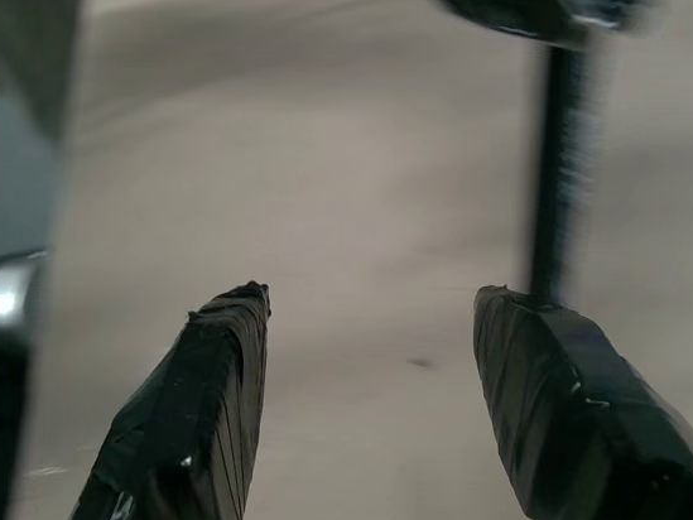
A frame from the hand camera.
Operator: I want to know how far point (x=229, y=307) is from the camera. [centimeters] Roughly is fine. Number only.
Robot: 8
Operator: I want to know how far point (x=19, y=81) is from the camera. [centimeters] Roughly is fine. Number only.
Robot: 91
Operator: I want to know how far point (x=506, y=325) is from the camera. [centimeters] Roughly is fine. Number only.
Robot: 9
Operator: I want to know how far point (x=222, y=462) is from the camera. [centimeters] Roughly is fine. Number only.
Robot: 6
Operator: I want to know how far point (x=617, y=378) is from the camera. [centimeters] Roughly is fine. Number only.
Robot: 6
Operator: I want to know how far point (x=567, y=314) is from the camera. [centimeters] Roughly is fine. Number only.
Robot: 8
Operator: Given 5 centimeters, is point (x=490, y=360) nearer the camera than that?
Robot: no
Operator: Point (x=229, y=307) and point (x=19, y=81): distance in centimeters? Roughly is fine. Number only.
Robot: 109
